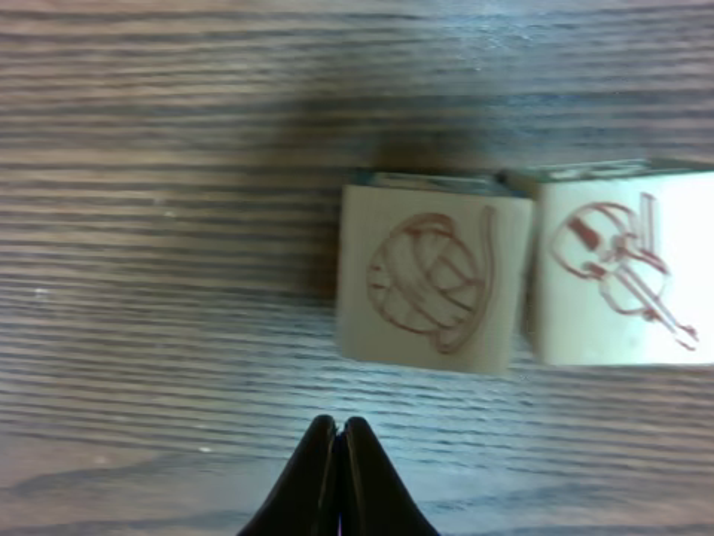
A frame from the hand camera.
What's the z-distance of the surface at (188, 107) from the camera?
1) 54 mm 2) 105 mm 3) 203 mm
2
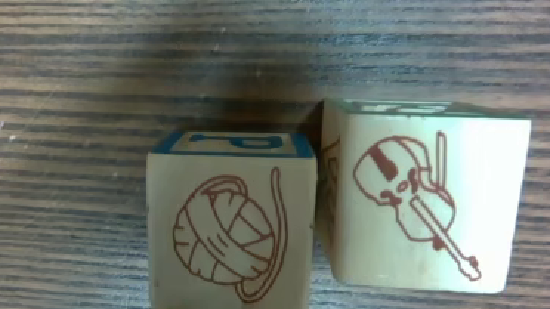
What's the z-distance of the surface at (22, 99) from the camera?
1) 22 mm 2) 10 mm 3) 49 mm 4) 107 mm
4
